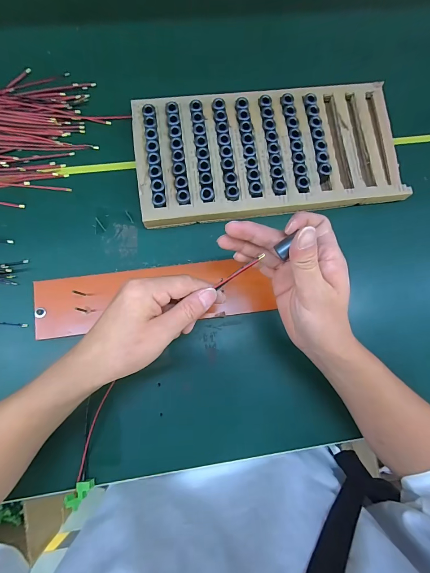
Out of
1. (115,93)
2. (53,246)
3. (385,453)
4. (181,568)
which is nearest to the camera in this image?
(181,568)

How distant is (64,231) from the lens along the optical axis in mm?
388

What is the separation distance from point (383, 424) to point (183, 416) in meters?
0.222

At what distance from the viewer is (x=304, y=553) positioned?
0.221 metres

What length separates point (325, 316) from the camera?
257mm

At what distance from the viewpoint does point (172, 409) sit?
362 millimetres

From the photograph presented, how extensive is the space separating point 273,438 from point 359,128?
437 millimetres

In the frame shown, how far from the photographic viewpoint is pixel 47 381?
248mm

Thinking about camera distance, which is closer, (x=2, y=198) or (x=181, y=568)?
(x=181, y=568)

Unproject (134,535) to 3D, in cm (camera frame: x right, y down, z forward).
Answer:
(-6.4, 19.9, 23.8)

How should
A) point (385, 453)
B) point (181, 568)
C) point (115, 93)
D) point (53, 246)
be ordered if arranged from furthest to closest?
point (115, 93)
point (53, 246)
point (385, 453)
point (181, 568)

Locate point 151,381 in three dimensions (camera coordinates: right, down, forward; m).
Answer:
(-0.078, 0.117, 0.364)

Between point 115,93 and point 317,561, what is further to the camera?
point 115,93

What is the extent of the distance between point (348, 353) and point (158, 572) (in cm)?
22.3

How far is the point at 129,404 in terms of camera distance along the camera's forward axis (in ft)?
1.177

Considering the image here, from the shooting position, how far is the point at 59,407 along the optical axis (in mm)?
248

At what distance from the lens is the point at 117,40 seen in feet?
1.449

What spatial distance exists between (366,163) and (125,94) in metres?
0.356

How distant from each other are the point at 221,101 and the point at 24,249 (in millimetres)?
325

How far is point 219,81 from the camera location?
45.6 cm

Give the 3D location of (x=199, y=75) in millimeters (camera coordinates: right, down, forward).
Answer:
(-23, -320, 449)

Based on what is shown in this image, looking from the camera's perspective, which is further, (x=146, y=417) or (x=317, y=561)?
(x=146, y=417)

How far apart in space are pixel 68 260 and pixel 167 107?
9.41 inches
